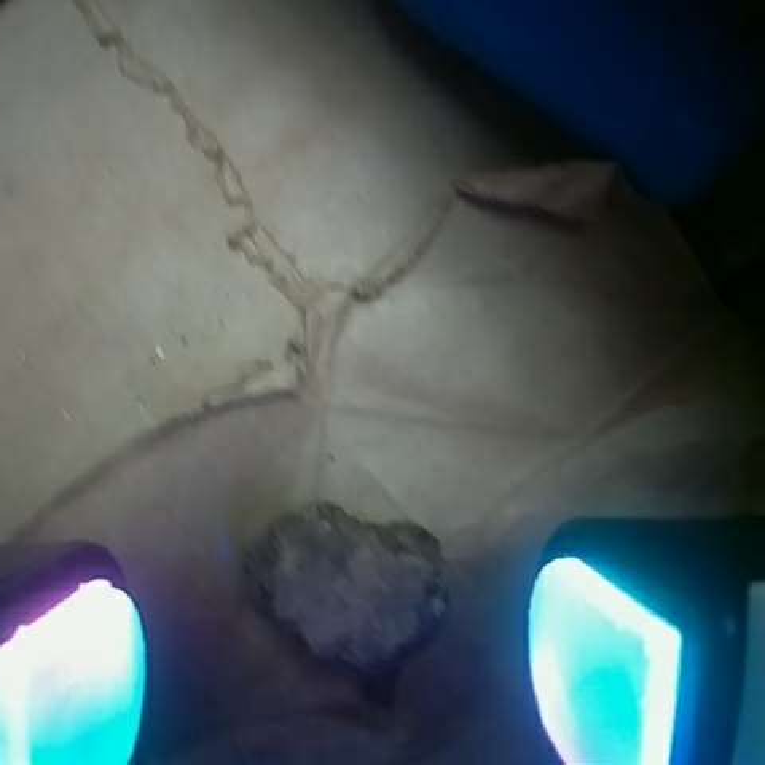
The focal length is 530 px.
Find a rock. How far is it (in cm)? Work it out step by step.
Location: (351, 585)
Opposite edges: (276, 523), (430, 636)
Span in the image = sqrt((430 - 276)^2 + (636 - 523)^2) = 191 px
Real span ≈ 3.1 cm
Distance = focal length * real span / span in the image = 530 * 3.1 / 191 = 8.6 cm
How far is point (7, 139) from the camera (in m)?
0.11
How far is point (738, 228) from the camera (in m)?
0.09
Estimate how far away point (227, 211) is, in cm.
10.9
